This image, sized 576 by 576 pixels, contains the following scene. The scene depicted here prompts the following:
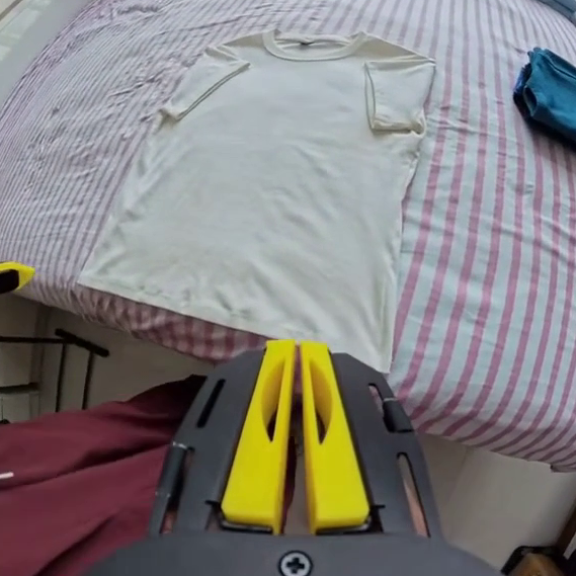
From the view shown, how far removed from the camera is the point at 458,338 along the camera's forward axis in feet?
1.281

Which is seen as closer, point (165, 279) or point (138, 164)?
point (165, 279)

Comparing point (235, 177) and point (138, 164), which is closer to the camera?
point (235, 177)

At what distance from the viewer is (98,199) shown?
0.623 meters

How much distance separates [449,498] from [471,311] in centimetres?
102.0

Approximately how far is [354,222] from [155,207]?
400mm

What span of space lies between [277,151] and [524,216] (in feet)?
1.563

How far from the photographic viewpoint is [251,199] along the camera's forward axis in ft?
1.696

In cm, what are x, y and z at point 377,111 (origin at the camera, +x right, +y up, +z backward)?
(17.1, 36.2, -51.0)

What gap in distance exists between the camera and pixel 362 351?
402 mm

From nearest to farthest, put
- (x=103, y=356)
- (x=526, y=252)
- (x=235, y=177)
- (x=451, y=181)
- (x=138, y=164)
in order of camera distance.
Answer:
(x=526, y=252) → (x=451, y=181) → (x=235, y=177) → (x=138, y=164) → (x=103, y=356)

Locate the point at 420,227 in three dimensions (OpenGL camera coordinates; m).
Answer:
(0.220, 0.109, -0.448)

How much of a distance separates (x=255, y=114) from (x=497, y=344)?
0.636 metres

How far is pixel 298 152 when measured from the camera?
0.523m

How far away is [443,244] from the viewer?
1.420 feet

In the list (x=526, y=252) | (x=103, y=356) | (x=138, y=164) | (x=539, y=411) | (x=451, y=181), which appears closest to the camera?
(x=539, y=411)

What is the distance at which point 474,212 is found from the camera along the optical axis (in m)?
0.434

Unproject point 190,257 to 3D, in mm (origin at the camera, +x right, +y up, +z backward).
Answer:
(-177, 60, -509)

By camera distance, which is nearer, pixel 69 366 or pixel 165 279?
pixel 165 279

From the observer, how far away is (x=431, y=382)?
0.386 meters

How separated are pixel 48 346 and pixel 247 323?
5.837 ft

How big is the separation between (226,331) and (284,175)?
0.301 metres

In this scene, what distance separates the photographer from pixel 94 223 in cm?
60.6
